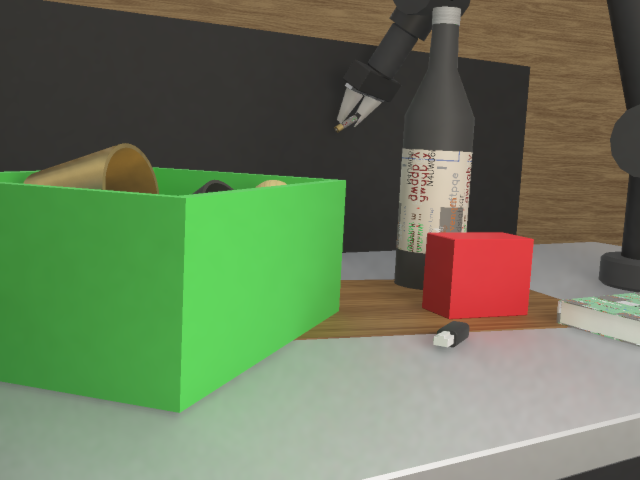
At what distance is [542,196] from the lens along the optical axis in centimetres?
443.3

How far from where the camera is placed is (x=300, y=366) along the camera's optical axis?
21.27 inches

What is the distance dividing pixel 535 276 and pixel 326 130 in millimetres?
464

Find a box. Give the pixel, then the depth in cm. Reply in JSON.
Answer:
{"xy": [477, 275], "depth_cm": 71.0}

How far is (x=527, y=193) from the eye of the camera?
14.427 ft

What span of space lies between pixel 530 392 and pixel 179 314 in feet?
0.773

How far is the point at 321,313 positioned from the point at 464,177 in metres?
0.262

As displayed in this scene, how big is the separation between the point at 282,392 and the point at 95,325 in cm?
12.0

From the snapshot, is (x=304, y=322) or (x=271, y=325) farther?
(x=304, y=322)

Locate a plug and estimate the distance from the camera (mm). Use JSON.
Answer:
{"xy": [451, 334], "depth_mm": 611}

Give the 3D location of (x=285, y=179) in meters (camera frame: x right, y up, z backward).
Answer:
(-0.031, 0.055, -0.710)

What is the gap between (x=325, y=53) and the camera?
1.270 m

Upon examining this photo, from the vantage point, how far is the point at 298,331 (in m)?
0.615

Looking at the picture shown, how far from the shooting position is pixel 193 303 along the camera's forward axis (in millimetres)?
440

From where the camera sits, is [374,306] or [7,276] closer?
[7,276]

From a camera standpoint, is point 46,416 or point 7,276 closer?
point 46,416

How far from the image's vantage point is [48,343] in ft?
1.506

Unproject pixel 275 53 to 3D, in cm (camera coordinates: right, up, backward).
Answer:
(-6.9, 29.1, -122.0)

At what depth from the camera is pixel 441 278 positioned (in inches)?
28.18
